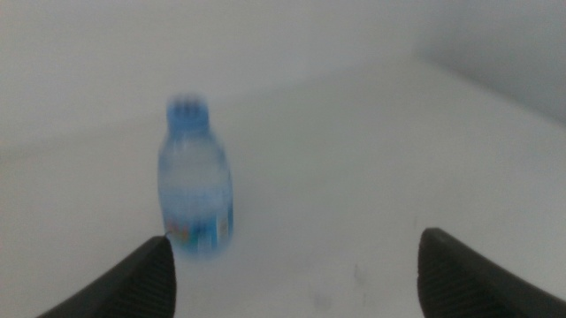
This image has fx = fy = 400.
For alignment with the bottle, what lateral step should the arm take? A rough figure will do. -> left 7 centimetres
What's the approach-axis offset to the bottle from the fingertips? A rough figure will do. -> roughly 21 centimetres
